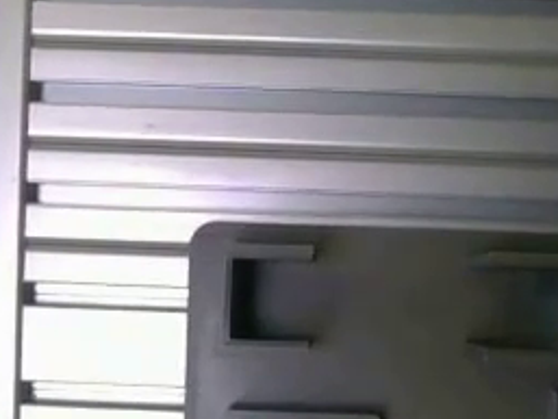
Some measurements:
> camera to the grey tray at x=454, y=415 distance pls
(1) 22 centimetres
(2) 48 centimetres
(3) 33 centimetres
(3) 33 centimetres
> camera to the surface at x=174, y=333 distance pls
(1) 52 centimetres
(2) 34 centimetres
(2) 34 centimetres
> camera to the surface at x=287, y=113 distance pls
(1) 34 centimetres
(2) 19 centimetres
(1) 34 centimetres
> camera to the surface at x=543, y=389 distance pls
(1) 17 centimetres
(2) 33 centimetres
(2) 33 centimetres
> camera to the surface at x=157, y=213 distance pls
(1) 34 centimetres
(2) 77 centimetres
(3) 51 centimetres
(1) 34 centimetres
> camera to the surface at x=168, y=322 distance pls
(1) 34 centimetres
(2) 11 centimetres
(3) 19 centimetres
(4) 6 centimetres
(1) 34 centimetres
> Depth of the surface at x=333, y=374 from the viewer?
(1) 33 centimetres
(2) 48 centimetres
(1) 33 centimetres
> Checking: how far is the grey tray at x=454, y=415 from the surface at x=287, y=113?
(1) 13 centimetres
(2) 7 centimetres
(1) 13 centimetres
